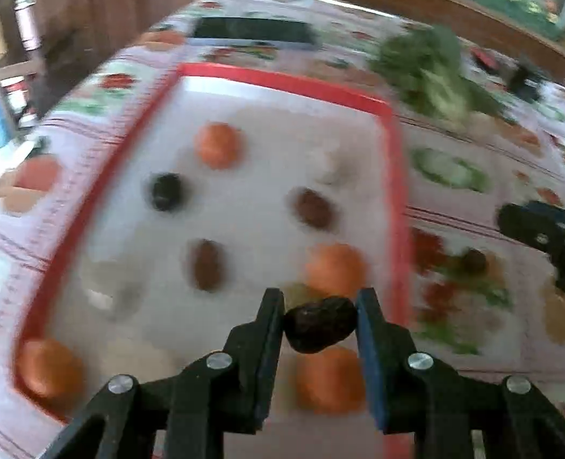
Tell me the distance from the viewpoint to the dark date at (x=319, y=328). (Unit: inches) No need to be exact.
4 inches from the camera.
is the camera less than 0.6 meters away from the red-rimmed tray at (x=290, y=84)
Yes.
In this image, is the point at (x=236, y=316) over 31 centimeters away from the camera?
No.
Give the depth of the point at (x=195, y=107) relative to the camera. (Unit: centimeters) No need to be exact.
About 28 centimeters from the camera.
